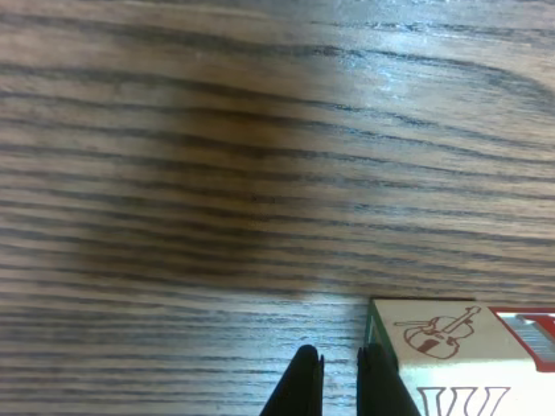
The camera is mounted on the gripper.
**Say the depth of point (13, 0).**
96 mm.

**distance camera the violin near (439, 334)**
I'd say 95 mm.

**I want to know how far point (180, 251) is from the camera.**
Somewhere near 109 mm.

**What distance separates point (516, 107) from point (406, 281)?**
Straight line: 52 mm.

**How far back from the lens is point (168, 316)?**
114 mm from the camera.

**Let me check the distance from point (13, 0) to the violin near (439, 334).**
Just about 115 mm.

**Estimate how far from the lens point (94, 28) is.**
Depth: 97 mm.

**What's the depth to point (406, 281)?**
Depth: 110 mm.

